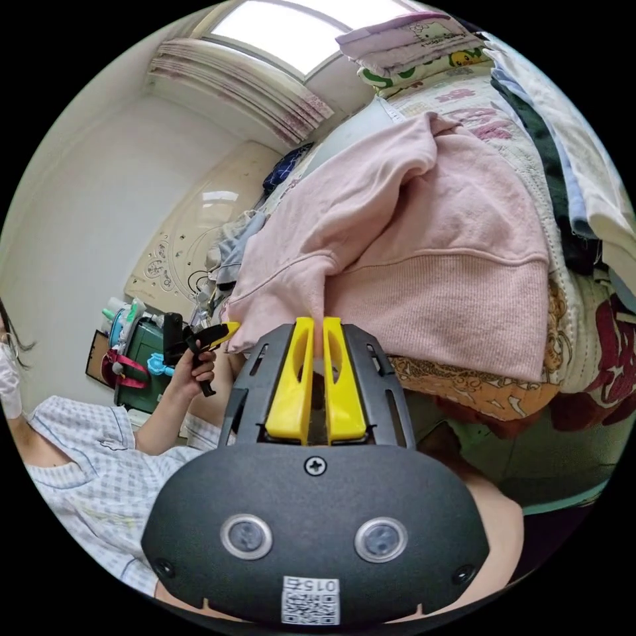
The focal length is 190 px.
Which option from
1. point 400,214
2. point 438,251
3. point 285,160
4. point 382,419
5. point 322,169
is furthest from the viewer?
point 285,160

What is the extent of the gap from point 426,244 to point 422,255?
0.011 metres

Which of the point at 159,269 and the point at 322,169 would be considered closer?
the point at 322,169

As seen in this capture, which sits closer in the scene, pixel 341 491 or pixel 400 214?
pixel 341 491

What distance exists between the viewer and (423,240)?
143mm

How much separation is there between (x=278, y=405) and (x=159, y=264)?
5.855ft

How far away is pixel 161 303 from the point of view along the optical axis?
119.0cm

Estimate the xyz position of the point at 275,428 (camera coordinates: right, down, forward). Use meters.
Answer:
(-0.015, 0.037, 0.060)

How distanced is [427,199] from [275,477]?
23.8cm

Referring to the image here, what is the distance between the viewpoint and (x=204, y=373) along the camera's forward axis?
33.8cm

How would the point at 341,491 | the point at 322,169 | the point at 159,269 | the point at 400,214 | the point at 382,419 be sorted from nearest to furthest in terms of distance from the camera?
the point at 341,491
the point at 382,419
the point at 400,214
the point at 322,169
the point at 159,269

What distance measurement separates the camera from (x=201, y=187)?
1.383 meters

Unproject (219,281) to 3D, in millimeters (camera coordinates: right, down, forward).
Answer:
(-430, -184, 741)

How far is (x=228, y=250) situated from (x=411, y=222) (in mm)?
1070

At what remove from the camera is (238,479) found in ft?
0.130

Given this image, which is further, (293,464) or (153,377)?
(153,377)

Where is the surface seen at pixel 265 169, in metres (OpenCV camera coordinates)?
(-0.635, -1.835, 1.747)

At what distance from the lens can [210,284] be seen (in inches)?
40.06

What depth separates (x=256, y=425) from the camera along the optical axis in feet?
0.200

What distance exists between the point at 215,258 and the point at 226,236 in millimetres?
203

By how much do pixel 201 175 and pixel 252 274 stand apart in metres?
2.015

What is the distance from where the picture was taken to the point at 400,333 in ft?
0.486

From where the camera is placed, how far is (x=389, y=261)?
6.70 inches
